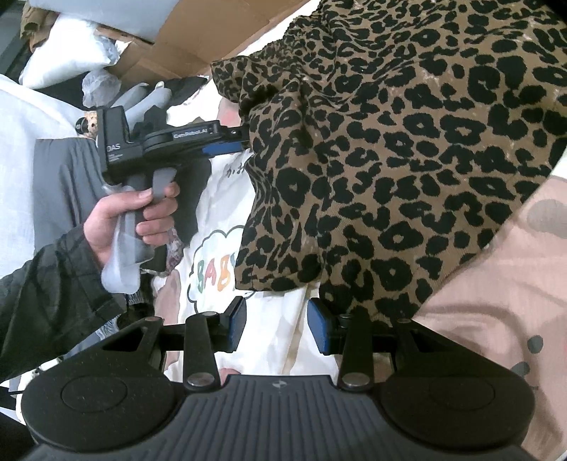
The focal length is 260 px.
Query: In this image, is the surface at (x=501, y=207) over 6cm away from the camera? Return a boolean.
Result: True
Query: How much distance separates the camera from the surface at (x=95, y=287), in cm?
Result: 24.6cm.
Query: Is the gap between the camera and the surface at (x=167, y=178) smaller than 40cm? Return a boolean.
Result: True
Query: Report the depth value at the surface at (x=113, y=173). I need it in cm.
Result: 22.2cm.
